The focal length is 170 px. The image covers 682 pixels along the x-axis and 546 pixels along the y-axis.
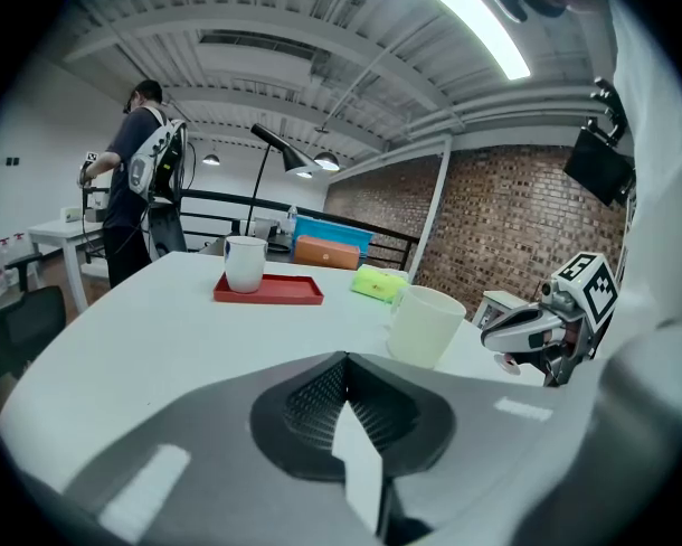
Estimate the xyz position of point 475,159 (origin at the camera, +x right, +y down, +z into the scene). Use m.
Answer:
(1.687, -1.422, 1.531)

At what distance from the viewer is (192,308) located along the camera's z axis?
0.212 m

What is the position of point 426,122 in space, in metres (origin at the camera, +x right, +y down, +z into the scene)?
(1.297, -2.292, 1.883)

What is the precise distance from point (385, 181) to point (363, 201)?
767mm

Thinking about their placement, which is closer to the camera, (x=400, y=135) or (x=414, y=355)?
(x=414, y=355)

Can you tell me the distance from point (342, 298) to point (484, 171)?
93.24 inches

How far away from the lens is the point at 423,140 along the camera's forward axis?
2193 mm

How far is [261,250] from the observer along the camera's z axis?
27.8 cm

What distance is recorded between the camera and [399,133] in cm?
237.9

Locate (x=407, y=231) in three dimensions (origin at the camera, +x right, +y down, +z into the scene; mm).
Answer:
(1087, -686, 2610)

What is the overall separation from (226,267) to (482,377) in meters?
0.473

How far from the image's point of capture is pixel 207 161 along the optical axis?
3.457 metres

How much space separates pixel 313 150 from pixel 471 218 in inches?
173.41

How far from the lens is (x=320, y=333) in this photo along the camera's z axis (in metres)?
0.247

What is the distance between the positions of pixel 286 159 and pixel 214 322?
0.625m

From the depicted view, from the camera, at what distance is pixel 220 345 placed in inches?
6.80

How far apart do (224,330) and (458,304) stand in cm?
33.2

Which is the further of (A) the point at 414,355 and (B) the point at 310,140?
(B) the point at 310,140

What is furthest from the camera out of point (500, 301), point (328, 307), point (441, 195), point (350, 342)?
point (441, 195)

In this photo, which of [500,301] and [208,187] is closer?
[500,301]

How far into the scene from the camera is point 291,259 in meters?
0.600

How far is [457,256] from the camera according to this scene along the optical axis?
5.970 feet

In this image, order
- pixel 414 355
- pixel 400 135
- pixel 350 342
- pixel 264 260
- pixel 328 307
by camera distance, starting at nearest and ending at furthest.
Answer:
1. pixel 414 355
2. pixel 350 342
3. pixel 264 260
4. pixel 328 307
5. pixel 400 135
